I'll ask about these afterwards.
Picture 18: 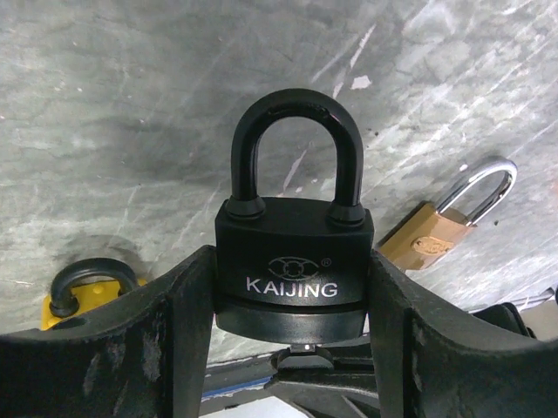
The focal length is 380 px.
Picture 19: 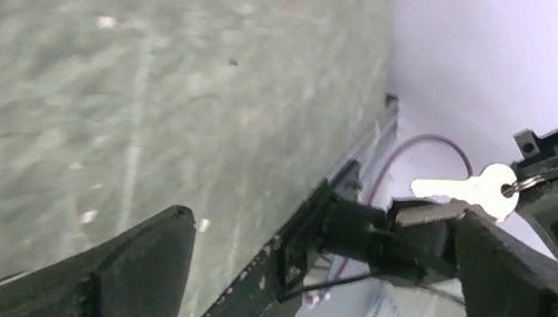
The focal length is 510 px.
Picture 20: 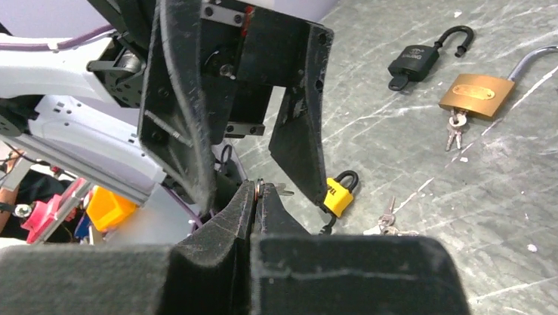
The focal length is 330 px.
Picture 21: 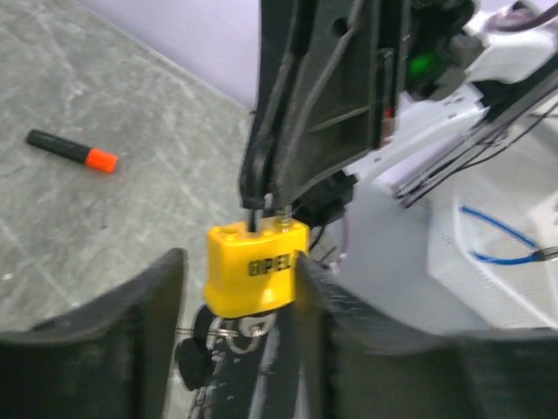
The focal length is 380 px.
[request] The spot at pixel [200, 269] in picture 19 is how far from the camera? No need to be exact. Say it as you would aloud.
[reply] thirty-seven centimetres
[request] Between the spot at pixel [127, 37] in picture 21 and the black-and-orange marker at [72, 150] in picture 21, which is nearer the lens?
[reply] the black-and-orange marker at [72, 150] in picture 21
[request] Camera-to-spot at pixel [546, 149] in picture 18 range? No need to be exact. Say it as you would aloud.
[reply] twenty-four centimetres
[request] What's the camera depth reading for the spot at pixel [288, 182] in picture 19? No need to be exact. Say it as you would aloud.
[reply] forty-eight centimetres
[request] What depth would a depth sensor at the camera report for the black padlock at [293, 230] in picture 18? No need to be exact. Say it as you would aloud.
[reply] twelve centimetres
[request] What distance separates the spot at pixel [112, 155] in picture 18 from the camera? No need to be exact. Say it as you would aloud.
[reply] fourteen centimetres
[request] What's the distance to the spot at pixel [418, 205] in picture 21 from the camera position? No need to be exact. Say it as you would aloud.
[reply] eighty-seven centimetres
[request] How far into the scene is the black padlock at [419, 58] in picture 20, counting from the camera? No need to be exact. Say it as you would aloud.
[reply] forty-six centimetres
